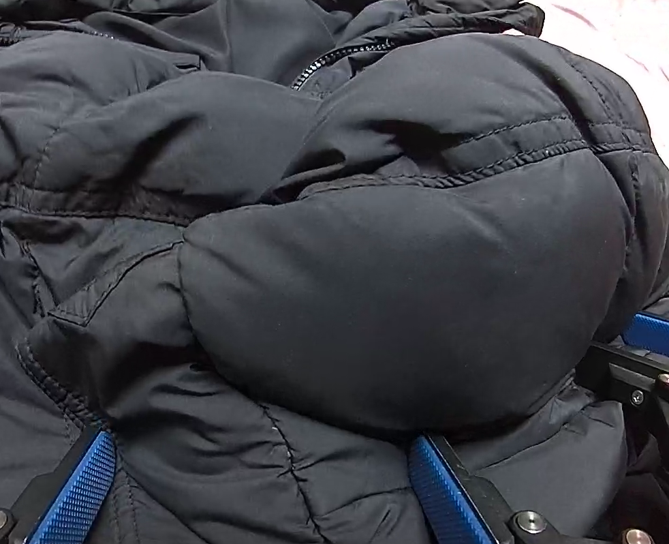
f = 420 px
Prompt: Give me the depth of pixel (364, 390).
(A) 14.8 centimeters (B) 5.0 centimeters (C) 2.9 centimeters (D) 8.6 centimeters
Response: D

Prompt: Quick check: how far is pixel (388, 412) from pixel (514, 281)?
(A) 2.2 centimeters (B) 7.1 centimeters (C) 4.0 centimeters
Response: C

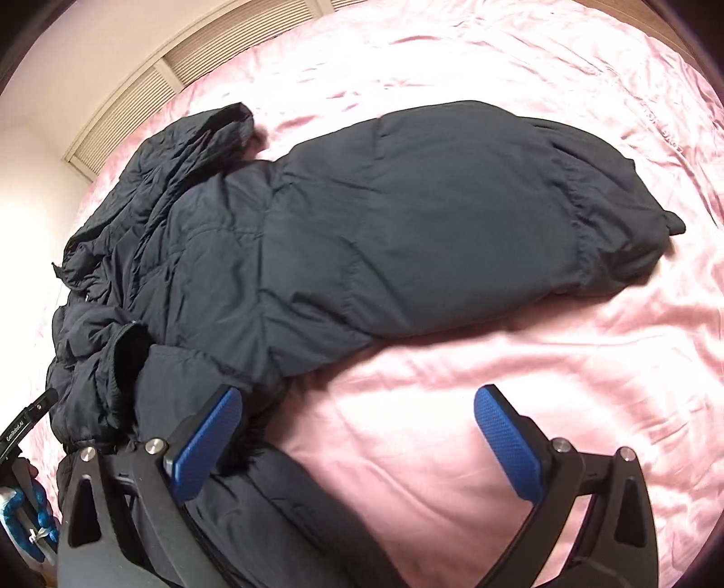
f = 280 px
Prompt: Give me the depth of pixel (227, 525).
(A) 11.4 centimeters (B) 18.0 centimeters
Response: A

Prompt: Quick check: how far is pixel (236, 187) from pixel (387, 349)?
(A) 19.7 centimeters (B) 11.0 centimeters
Response: A

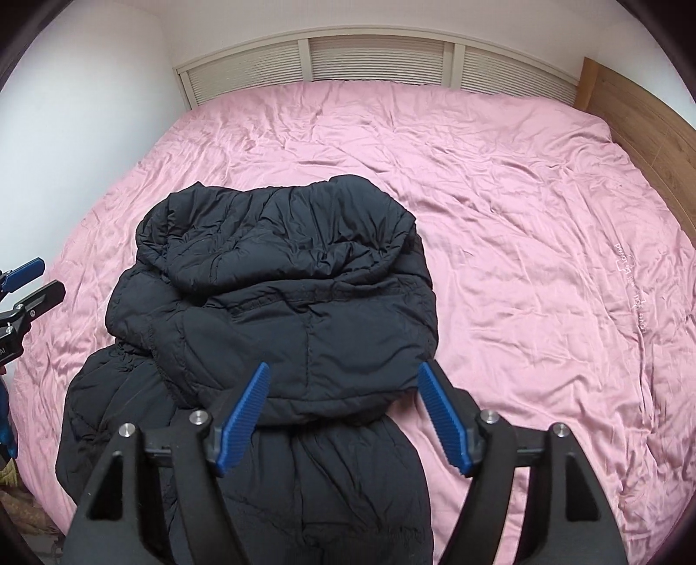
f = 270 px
Prompt: Give me the depth of pixel (551, 275).
(A) 19.4 centimeters (B) 36.6 centimeters
Response: B

Prompt: Quick check: how far is pixel (510, 386) from pixel (569, 310)?
(A) 5.5 centimeters (B) 10.3 centimeters (C) 19.5 centimeters
Response: C

